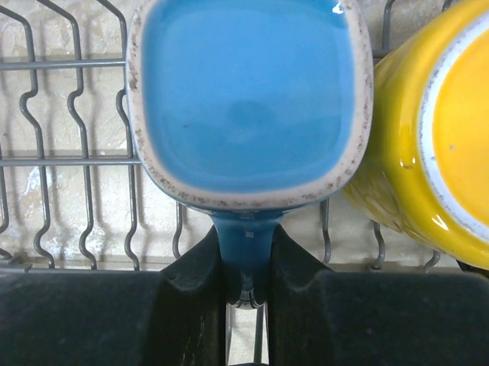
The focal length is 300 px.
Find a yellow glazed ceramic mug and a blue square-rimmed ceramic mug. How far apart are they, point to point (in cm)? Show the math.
Yellow glazed ceramic mug: at (429, 153), depth ≈ 7.9 cm
Blue square-rimmed ceramic mug: at (244, 98), depth ≈ 8.2 cm
Offset in the image plane ≈ 5.1 cm
Depth offset = 8.2 - 7.9 = 0.3 cm
Straight-line distance = √(offset in the image plane² + depth offset²) = √(5.1² + 0.3²) = 5.1 cm
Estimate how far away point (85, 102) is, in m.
0.18
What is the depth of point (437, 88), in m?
0.08
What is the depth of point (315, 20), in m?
0.08
